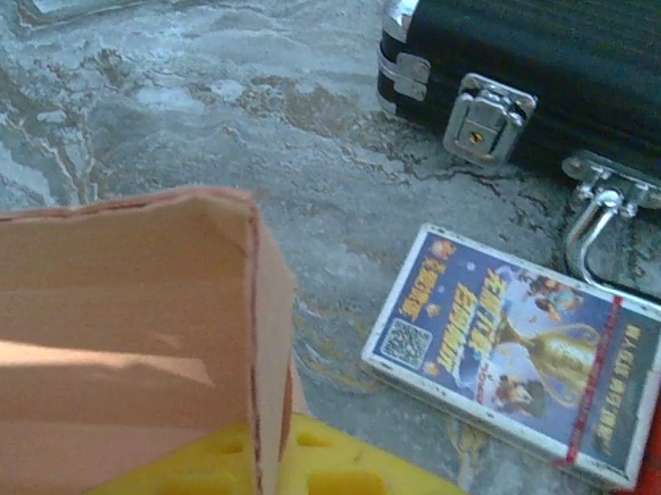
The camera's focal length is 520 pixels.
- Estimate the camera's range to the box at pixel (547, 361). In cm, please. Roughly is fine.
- About 17 centimetres.
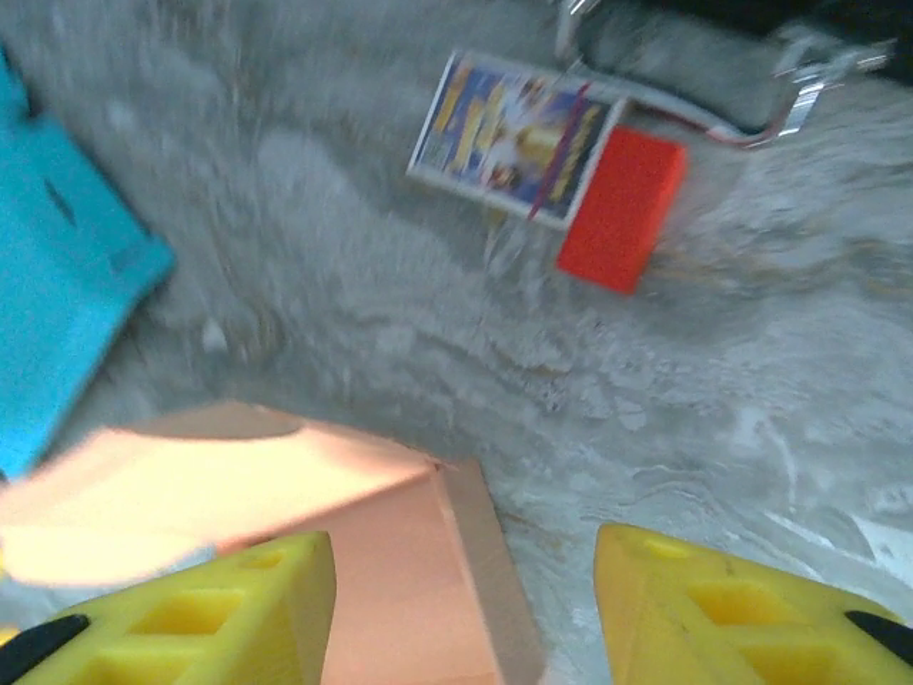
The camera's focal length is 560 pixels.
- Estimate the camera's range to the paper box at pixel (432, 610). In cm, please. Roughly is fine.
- About 29 centimetres.
